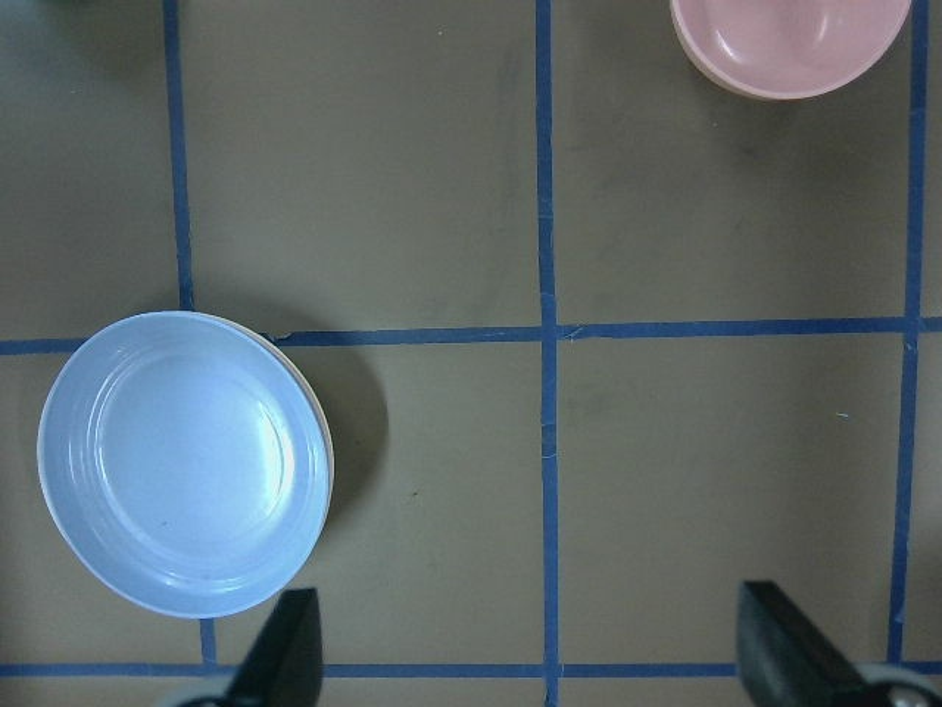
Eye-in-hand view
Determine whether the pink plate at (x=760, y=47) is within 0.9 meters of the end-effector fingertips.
yep
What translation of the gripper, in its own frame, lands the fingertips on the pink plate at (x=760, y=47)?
0.168 meters to the right, 0.220 meters up, 0.298 meters forward
